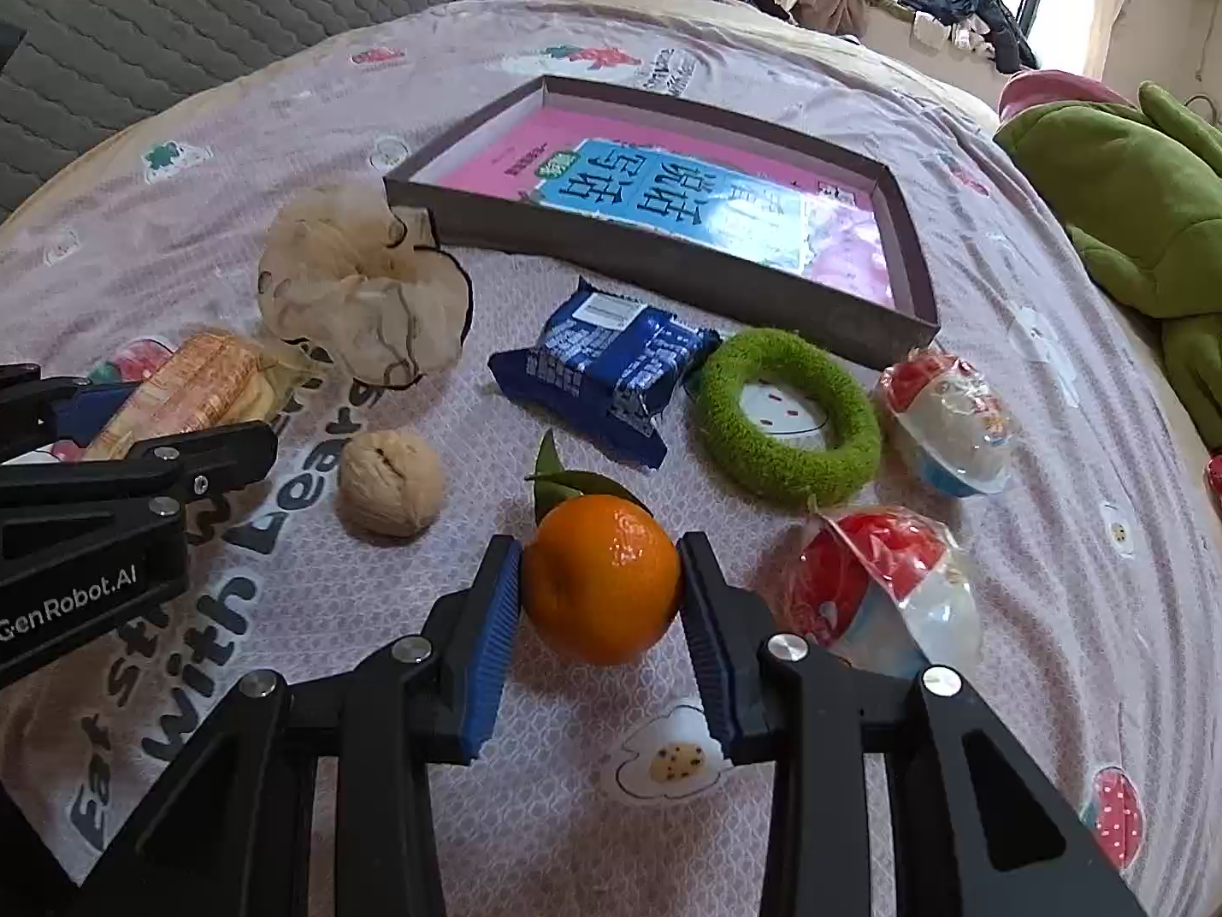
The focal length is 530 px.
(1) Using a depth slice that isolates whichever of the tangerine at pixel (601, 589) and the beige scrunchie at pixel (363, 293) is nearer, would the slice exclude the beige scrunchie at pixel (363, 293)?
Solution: yes
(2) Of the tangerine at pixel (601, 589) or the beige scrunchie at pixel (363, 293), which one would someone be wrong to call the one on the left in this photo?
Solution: the tangerine
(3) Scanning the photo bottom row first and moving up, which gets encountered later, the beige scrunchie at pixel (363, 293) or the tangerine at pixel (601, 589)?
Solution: the beige scrunchie
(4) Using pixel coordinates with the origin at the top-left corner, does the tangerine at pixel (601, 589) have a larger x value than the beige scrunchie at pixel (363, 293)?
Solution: yes
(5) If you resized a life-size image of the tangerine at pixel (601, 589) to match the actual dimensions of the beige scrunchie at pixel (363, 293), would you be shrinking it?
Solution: no
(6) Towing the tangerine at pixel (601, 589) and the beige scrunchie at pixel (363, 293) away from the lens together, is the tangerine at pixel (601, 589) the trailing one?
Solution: yes
